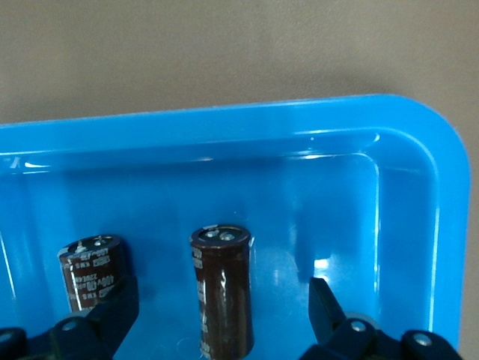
(1) The brown capacitor: does the gripper go up or down in its camera picture to point straight at it? Answer in JSON.
Solution: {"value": "up"}
